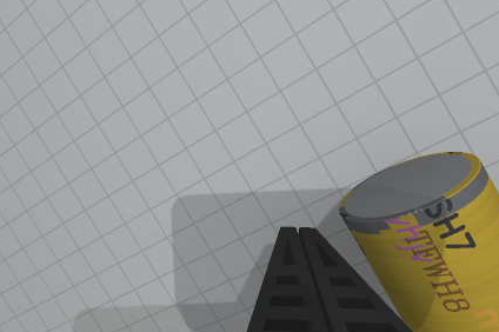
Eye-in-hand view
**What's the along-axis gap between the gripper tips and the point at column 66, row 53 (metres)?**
~0.046m

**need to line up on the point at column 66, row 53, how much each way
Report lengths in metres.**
Left: 0.078m, then up: 0.044m

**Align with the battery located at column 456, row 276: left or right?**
Right

